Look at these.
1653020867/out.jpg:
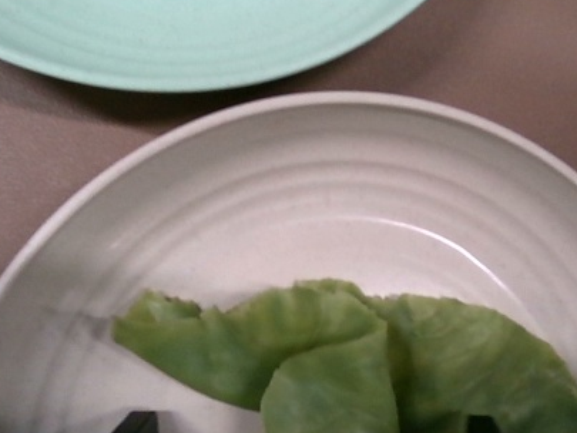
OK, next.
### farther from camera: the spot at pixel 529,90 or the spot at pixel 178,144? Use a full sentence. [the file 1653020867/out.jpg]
For the spot at pixel 529,90 versus the spot at pixel 178,144, the deeper object is the spot at pixel 529,90.

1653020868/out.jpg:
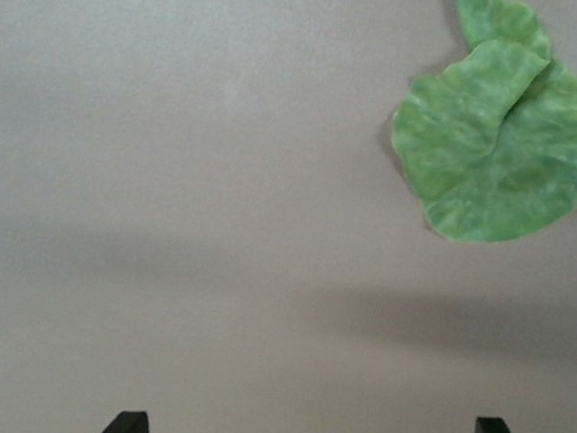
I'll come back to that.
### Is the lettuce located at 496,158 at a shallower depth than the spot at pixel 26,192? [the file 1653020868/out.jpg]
Yes.

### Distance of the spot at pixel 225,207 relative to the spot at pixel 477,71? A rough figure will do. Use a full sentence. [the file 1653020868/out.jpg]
The vector from the spot at pixel 477,71 to the spot at pixel 225,207 has a length of 16 cm.

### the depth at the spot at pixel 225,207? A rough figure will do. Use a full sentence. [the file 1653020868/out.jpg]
The photo places the spot at pixel 225,207 at a depth of 33 cm.

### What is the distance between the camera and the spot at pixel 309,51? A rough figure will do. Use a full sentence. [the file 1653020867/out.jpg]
The camera sees the spot at pixel 309,51 at a depth of 14 cm.

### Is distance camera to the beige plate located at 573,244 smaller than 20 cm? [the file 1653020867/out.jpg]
Yes.

